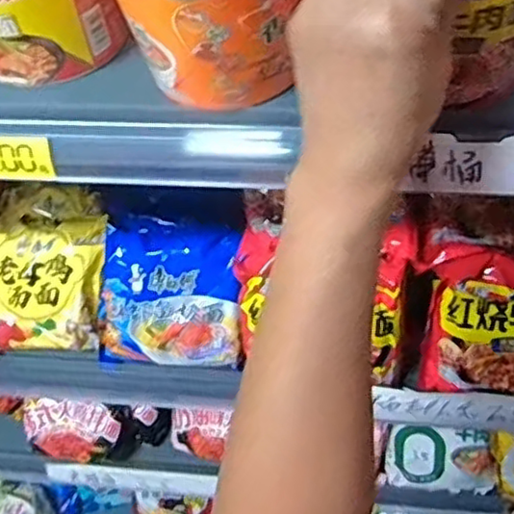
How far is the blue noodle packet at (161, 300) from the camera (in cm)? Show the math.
Opposite edges: (161, 218), (162, 365)
True size ≈ 14.6 cm
Apparent size = sqrt((162 - 161)^2 + (365 - 218)^2) = 147 px
Focal length ≈ 670 px
Depth = focal length * true size / apparent size = 670 * 14.6 / 147 = 66.5 cm
